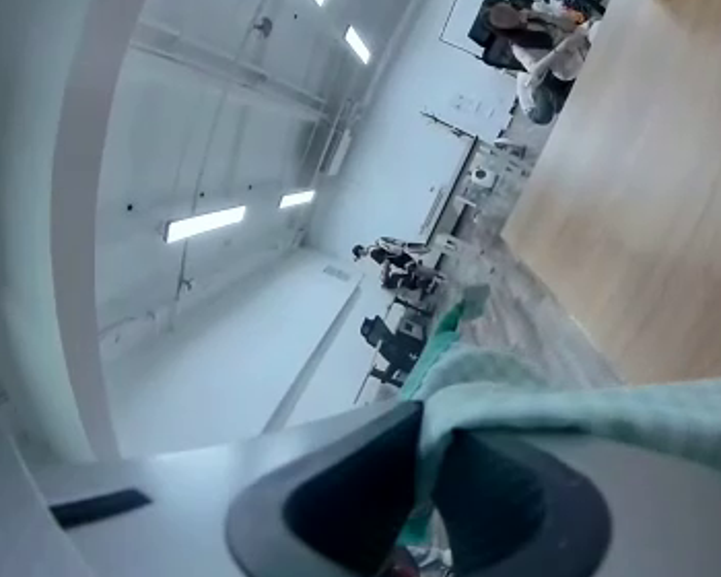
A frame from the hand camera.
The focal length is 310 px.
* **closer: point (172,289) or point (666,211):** point (666,211)
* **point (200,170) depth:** 10.9 ft
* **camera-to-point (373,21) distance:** 14.5 ft
